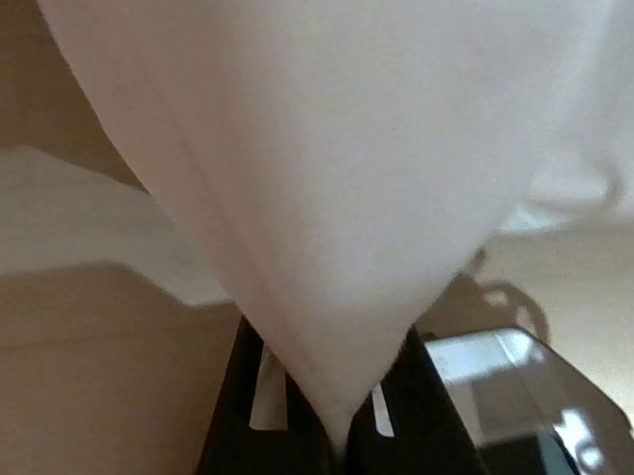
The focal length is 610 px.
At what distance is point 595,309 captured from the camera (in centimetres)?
89.3

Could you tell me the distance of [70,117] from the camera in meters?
0.75

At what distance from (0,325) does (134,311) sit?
155mm

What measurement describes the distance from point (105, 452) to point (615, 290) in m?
0.73

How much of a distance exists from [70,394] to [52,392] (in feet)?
0.07

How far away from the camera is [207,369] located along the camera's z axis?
73.6cm

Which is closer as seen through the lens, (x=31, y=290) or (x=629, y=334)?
(x=31, y=290)

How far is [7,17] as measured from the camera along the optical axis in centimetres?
74.8

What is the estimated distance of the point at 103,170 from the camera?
2.449ft

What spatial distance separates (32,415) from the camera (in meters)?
0.67

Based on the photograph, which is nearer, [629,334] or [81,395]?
[81,395]

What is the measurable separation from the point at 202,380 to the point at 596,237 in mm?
604

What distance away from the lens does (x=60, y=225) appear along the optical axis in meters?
0.72

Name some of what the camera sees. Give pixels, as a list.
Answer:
- duvet (334,162)

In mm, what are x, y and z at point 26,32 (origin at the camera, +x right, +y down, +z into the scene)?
(-366, -259, 751)

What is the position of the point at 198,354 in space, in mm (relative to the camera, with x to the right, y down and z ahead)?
(-147, 145, 736)

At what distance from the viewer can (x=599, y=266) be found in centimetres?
92.1
